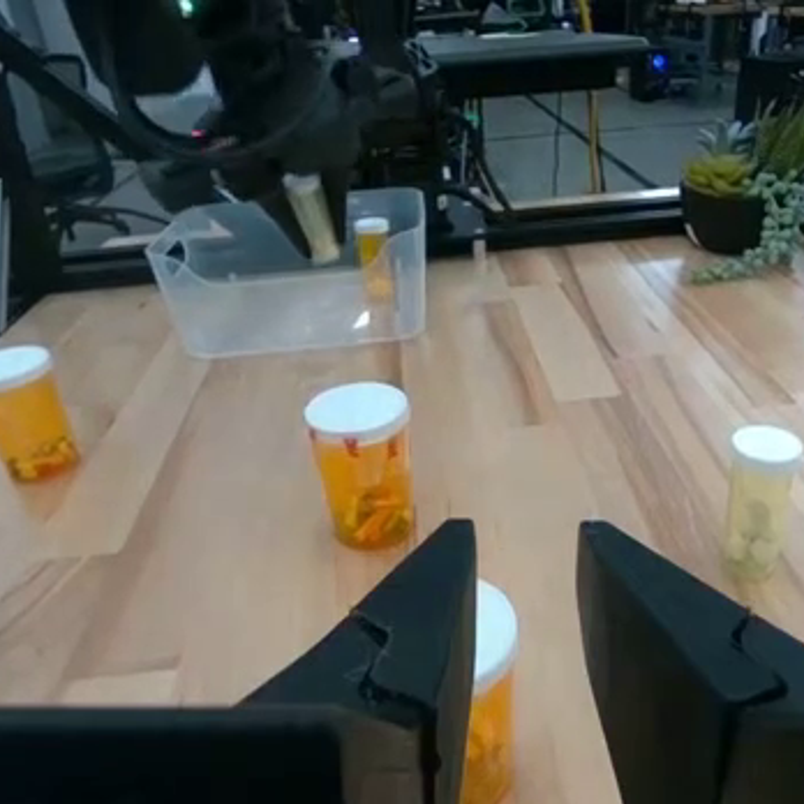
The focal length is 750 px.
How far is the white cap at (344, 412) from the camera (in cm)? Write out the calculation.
Physical size ≈ 4.5 cm
Edges: (306, 412), (407, 412)
Size in pixels = 407 - 306 = 101 px
Depth = focal length · physical size / size in pixels = 750 · 4.5 / 101 = 33.4 cm
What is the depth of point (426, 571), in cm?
8.6
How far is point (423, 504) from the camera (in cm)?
37.7
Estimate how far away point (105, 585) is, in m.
0.337
